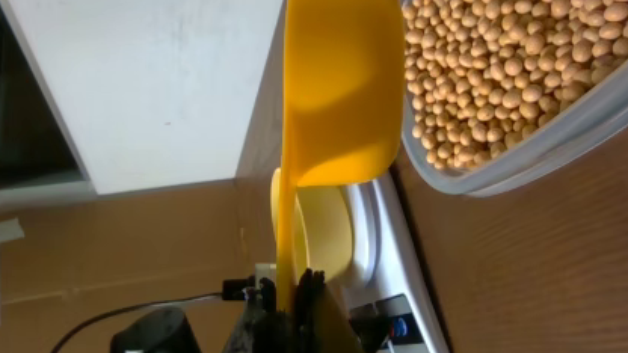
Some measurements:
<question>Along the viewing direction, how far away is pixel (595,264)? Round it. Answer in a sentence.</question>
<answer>I'd say 25 cm.</answer>
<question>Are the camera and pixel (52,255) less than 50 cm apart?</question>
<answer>no</answer>
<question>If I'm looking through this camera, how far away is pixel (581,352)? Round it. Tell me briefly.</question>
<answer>26 cm from the camera.</answer>
